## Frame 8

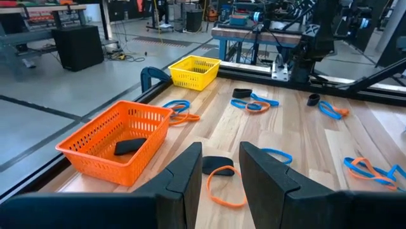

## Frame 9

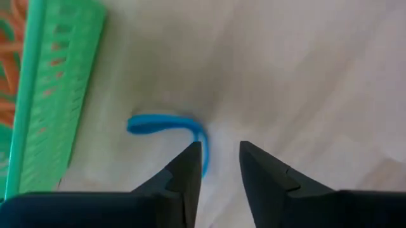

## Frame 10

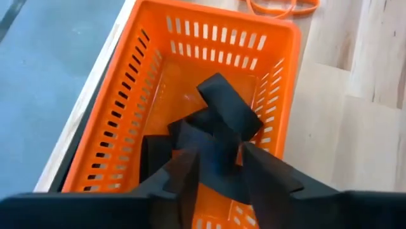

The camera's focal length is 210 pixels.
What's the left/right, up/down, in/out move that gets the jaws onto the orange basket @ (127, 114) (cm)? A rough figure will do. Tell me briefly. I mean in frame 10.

You'd move 6cm left, 1cm up and 4cm forward.

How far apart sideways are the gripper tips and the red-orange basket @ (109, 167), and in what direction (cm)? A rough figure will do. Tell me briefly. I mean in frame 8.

Something like 13cm left.

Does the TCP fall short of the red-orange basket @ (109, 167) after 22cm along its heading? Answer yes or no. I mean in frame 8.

no

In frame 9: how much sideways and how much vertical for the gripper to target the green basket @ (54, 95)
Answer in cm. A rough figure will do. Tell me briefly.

Shift it 8cm left and 3cm up.

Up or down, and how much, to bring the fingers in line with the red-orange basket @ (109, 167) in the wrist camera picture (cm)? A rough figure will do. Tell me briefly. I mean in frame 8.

10cm down relative to the gripper axis.

